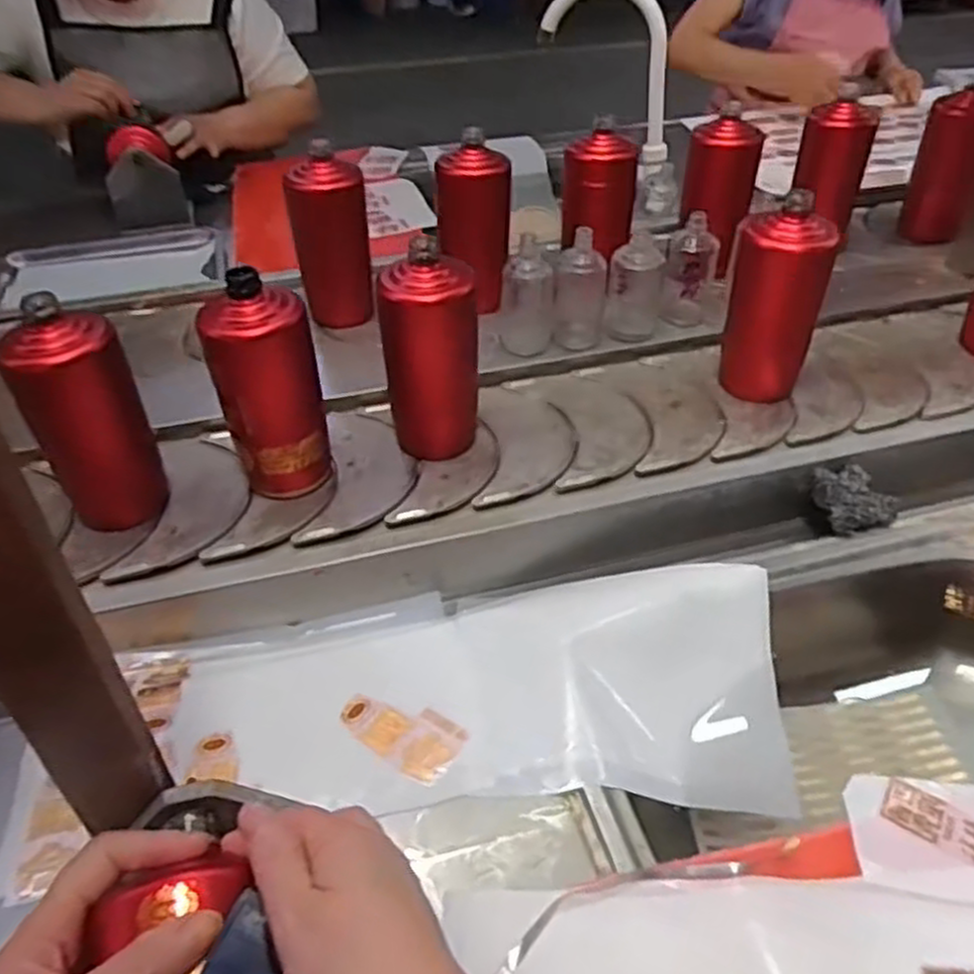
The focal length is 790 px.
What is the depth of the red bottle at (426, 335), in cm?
69.0
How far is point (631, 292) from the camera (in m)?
0.814
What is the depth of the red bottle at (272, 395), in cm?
65.4
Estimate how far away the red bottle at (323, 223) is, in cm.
86.4
